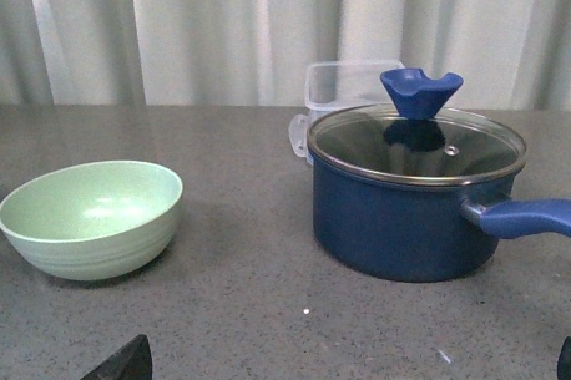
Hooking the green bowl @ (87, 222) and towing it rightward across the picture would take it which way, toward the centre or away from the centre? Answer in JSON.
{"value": "toward the centre"}
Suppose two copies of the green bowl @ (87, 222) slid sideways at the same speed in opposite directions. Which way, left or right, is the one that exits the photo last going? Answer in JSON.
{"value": "right"}
